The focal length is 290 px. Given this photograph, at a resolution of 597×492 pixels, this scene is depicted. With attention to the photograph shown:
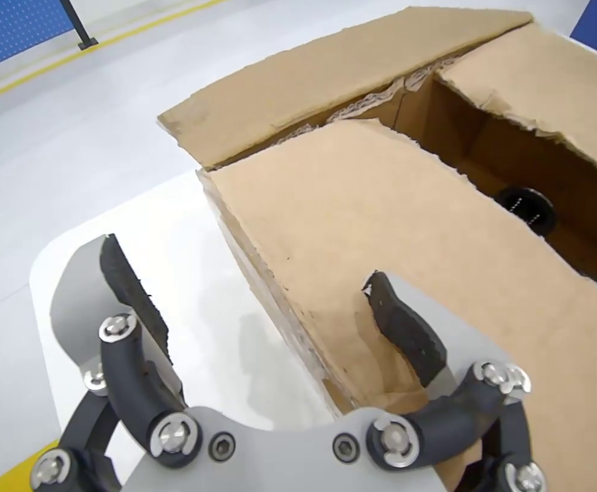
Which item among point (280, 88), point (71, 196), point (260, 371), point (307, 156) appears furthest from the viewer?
point (71, 196)

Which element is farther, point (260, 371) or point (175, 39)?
point (175, 39)

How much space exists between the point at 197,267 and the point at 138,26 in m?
2.764

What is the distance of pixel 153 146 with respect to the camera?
1.389 m

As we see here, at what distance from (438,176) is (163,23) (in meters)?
2.823

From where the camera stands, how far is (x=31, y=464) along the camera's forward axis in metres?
0.712

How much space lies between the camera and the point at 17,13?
1.637 m

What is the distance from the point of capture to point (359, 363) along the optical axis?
0.105 m

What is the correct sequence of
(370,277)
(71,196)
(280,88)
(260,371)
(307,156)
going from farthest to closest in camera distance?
(71,196), (260,371), (280,88), (307,156), (370,277)

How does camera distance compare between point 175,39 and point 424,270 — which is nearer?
point 424,270

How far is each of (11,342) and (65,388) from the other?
1.045 metres

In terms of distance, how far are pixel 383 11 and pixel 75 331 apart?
107.53 inches

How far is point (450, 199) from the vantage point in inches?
5.64

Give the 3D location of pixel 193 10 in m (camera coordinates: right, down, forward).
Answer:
(-0.840, -1.895, 2.201)

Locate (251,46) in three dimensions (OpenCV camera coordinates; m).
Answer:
(-0.309, -1.322, 1.870)

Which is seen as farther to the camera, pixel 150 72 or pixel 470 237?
pixel 150 72

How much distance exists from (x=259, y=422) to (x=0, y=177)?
6.208ft

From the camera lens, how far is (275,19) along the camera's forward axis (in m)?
2.061

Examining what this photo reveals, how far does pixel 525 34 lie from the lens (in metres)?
0.221

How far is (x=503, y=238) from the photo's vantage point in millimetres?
131

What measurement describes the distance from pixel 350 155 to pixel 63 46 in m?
2.901

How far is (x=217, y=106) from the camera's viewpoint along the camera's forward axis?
0.612 feet

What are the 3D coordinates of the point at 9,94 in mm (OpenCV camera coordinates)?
(-1935, -1025, 1713)
